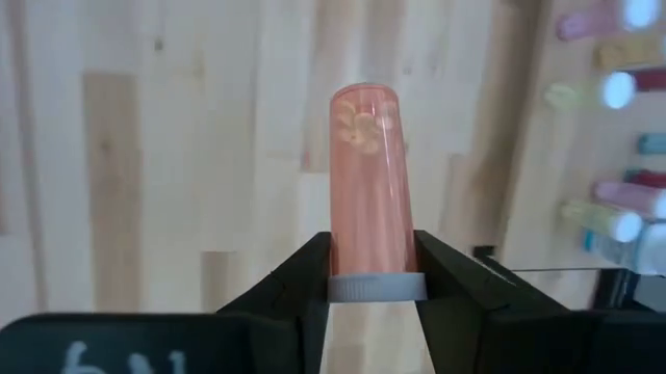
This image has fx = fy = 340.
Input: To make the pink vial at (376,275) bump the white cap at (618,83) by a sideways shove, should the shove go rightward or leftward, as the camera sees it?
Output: rightward
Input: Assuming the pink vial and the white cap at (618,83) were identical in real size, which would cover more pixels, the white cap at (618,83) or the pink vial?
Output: the pink vial
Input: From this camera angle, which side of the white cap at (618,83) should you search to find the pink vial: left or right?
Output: left
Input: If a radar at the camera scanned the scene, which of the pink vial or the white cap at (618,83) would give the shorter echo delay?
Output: the pink vial
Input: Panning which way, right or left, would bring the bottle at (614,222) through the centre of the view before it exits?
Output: right
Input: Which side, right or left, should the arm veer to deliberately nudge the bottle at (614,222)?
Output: right
